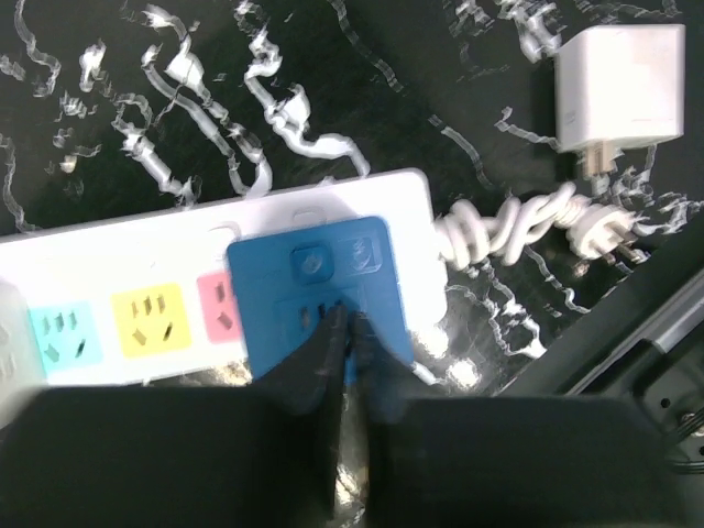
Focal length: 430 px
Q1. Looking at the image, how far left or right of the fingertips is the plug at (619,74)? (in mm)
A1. 137mm right

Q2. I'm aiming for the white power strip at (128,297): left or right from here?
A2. left

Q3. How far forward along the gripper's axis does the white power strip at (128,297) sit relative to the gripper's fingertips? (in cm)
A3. approx. 3.8cm

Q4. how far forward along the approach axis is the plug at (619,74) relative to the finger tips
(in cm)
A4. approx. 13.5cm

